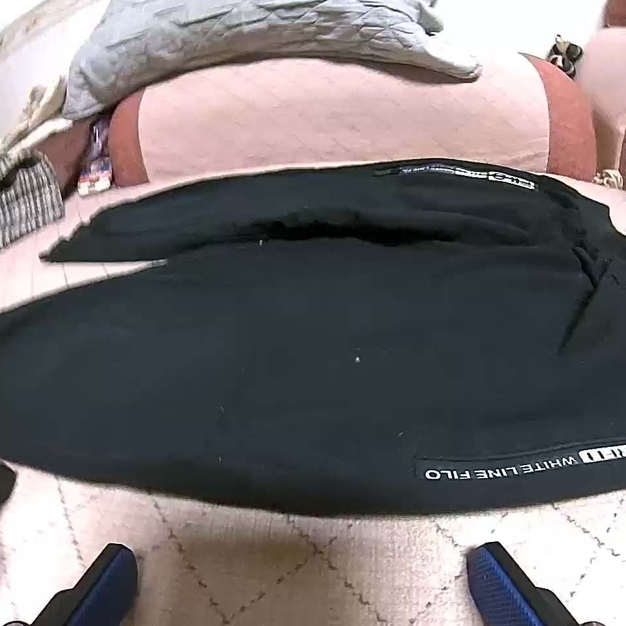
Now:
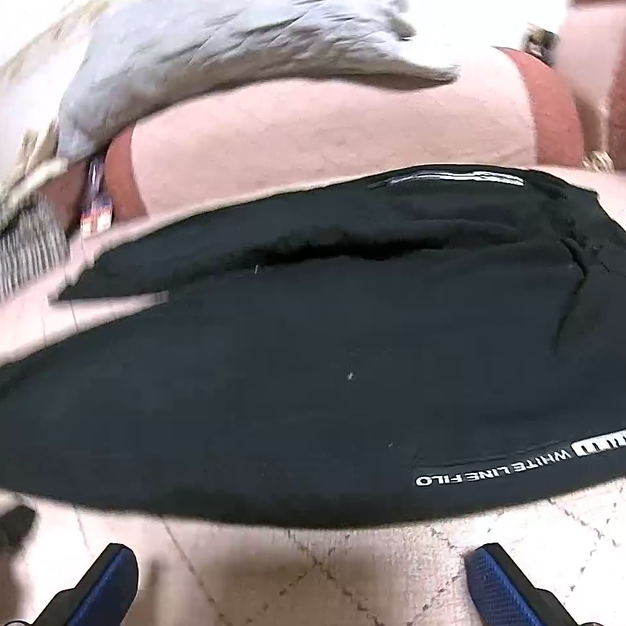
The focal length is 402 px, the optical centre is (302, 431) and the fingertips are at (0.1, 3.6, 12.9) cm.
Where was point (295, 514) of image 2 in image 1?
[294, 498]
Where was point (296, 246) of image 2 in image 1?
[304, 223]
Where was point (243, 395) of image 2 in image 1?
[244, 370]
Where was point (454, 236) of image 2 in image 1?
[464, 232]
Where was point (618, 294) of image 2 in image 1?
out of view
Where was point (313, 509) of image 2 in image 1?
[313, 495]
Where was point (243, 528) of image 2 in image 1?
[239, 510]
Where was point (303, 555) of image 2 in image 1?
[302, 542]
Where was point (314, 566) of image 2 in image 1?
[314, 554]
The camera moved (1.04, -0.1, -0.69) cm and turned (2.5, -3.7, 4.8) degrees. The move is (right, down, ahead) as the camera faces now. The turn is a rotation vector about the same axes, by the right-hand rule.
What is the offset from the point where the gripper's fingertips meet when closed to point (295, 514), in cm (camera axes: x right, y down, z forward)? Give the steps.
Same point in image 1: (294, 498)
Lens distortion: small
Without the rotation = (294, 498) rotated by (-2.5, 3.7, -4.8) degrees = (326, 516)
Disparity in x = 326 - 295 = 31 px
Pixels from centre = 326 - 302 = 24 px
Depth = (focal length * move right - pixels from centre * move ahead) / disparity = (402 * 1.04 - 24 * (-0.69)) / 31 = (418.08 - (-16.56)) / 31 = 434.64 / 31 = 14.0 cm
Right of the camera = (x - centre x) * depth / focal length = (295 - 302) * 14.0 / 402 = -0.2 cm
Down from the camera = (y - centre y) * depth / focal length = (514 - 431) * 14.0 / 402 = 2.9 cm
From the fingertips = (right, down, depth) - fingertips = (-0.2, 2.9, 14.0) - (0.1, 3.6, 12.9) = (-0.3, -0.7, 1.1) cm
Would the fingertips close on that exact spot? maybe
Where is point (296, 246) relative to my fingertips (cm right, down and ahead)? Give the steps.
Same point in image 1: (304, 223)
Lens distortion: large, but it has little effect on this depth
Without the rotation = (304, 223) rotated by (-2.5, 3.7, -4.8) degrees = (313, 244)
Disparity in x = 313 - 296 = 17 px
Pixels from centre = 313 - 302 = 11 px
Depth = (focal length * move right - pixels from centre * move ahead) / disparity = (402 * 1.04 - 11 * (-0.69)) / 17 = (418.08 - (-7.59)) / 17 = 425.67 / 17 = 25.0 cm
Right of the camera ≈ -0.4 cm
Down from the camera ≈ -12.5 cm
From the fingertips = (right, down, depth) - fingertips = (-0.4, -12.5, 25.0) - (0.1, 3.6, 12.9) = (-0.5, -16.1, 12.1) cm
Would the fingertips close on that exact spot? no
